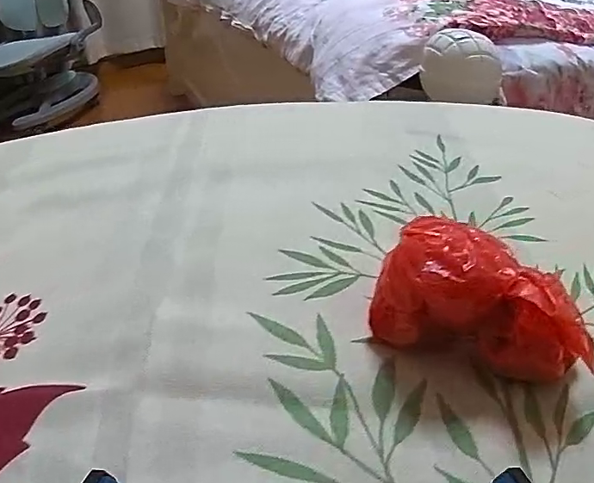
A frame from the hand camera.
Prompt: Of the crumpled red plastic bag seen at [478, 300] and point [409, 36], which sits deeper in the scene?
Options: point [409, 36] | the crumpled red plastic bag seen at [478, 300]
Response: point [409, 36]

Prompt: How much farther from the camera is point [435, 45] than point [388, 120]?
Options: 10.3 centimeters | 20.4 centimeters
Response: 20.4 centimeters

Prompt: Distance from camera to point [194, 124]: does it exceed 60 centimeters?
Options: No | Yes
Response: No

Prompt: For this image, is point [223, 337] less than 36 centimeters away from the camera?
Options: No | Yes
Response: Yes

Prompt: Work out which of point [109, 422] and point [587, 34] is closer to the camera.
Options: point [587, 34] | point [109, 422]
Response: point [109, 422]

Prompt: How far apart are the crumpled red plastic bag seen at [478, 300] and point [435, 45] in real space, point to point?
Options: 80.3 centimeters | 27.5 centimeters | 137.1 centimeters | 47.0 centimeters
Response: 47.0 centimeters

